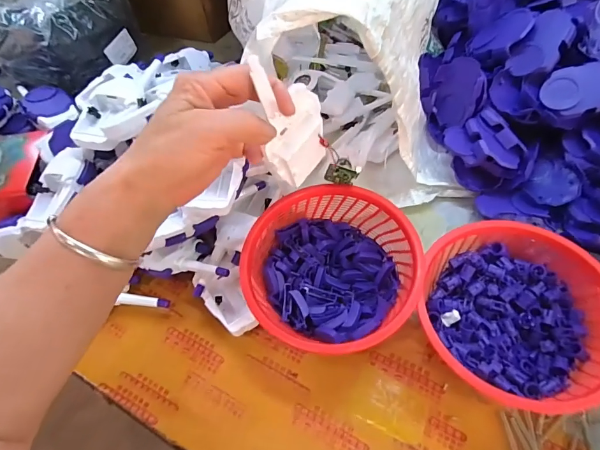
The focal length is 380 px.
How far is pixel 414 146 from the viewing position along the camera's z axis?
20.37 inches

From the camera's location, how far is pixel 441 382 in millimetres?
395

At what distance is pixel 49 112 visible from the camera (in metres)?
0.583

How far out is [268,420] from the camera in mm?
386

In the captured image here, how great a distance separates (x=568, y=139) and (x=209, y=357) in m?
0.514

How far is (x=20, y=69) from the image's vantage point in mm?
620

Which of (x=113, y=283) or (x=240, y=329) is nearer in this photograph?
(x=113, y=283)

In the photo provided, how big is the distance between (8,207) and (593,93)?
76.3 centimetres

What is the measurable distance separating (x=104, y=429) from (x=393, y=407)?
0.948 meters

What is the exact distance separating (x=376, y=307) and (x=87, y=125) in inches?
15.91

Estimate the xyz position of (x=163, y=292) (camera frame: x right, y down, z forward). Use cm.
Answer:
(-17.2, 8.5, 48.2)

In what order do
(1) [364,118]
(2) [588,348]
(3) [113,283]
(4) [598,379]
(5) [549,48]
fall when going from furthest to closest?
(1) [364,118]
(5) [549,48]
(2) [588,348]
(4) [598,379]
(3) [113,283]

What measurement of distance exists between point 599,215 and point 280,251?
375 mm

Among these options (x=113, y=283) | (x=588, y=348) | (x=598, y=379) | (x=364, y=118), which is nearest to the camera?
(x=113, y=283)

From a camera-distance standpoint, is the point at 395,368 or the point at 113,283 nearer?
the point at 113,283

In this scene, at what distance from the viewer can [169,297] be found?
1.569 feet

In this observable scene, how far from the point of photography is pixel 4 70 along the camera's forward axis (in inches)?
24.64

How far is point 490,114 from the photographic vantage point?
1.589 feet

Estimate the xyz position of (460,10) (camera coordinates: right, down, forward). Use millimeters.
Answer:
(250, -335, 601)

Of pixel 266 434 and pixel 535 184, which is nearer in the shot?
pixel 266 434

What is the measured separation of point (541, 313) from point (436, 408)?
0.466 ft

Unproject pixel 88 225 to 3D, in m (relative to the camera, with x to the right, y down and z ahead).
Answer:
(-0.141, 0.000, 0.254)

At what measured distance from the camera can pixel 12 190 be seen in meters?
0.506
